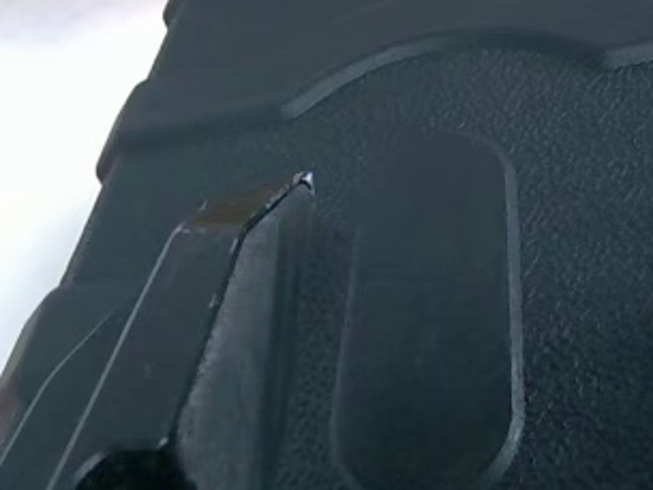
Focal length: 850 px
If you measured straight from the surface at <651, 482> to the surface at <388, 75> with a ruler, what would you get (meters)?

0.074 meters

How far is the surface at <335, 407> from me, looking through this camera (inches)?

3.7 inches

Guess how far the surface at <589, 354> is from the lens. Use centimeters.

8.9 centimeters

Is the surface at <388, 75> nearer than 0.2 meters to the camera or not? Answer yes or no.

Yes

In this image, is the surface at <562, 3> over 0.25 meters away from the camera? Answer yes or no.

No

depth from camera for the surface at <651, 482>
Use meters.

0.080 meters

